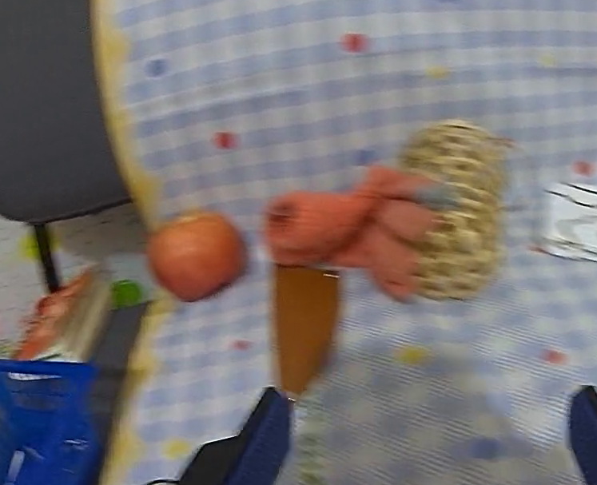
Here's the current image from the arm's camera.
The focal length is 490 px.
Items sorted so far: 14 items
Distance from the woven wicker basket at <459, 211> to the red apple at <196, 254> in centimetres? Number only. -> 20.3
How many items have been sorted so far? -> 14 items have been sorted so far.
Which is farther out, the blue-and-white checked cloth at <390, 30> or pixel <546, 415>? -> blue-and-white checked cloth at <390, 30>
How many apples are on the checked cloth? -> There is one apple on the cloth.
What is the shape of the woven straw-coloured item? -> Roughly oval
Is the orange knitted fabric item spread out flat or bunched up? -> It is bunched up.
